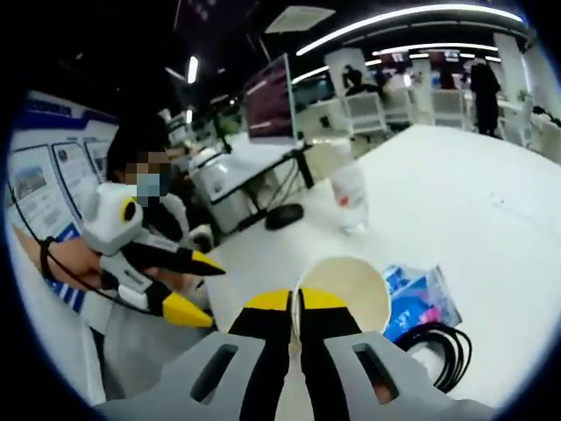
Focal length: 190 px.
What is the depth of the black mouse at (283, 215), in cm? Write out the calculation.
Actual span ~ 9.8 cm
Edge pixels: (265, 224), (302, 206)
Apparent span = sqrt((302 - 265)**2 + (224 - 206)**2) = 41 px
Distance = focal length * actual span / apparent span = 190 * 9.8 / 41 = 45.4 cm
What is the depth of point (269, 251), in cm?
38.0
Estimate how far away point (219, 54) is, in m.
2.676
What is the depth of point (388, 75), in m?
2.436
